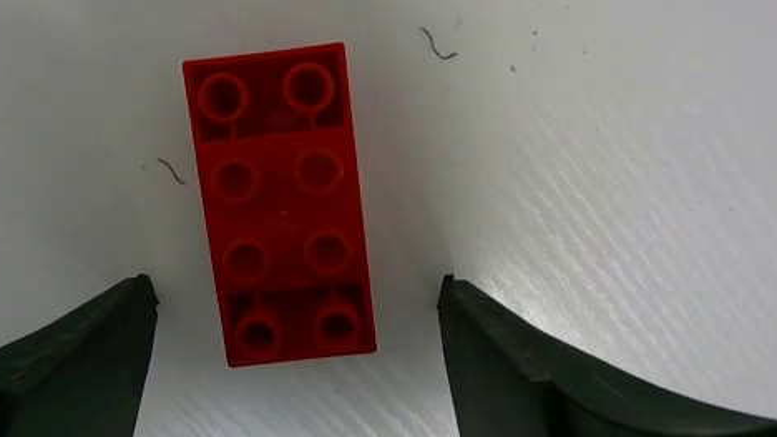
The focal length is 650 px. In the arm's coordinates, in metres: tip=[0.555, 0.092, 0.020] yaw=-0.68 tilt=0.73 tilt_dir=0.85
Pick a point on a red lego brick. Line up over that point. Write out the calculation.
Red lego brick: pixel (281, 205)
Going straight down, the gripper lands at: (294, 292)
Gap right in the image ≈ -0.003 m
Gap up in the image ≈ 0.022 m
Image right, in the arm's axes = (cos(yaw), sin(yaw)) = (cos(-0.68), sin(-0.68)) = (0.778, -0.629)
Image up, in the arm's axes = (-sin(yaw), cos(yaw)) = (0.629, 0.778)
Move = gap right · image right + gap up · image up = -0.003 · (0.778, -0.629) + 0.022 · (0.629, 0.778) = (0.012, 0.019) m
New position = tip + move = (0.555, 0.092) + (0.012, 0.019) = (0.567, 0.111) m
Length of the move = √(0.012² + 0.019²) = 0.022 m
Already lined up (within 0.02 m)? 0.022 ≥ 0.02, so no
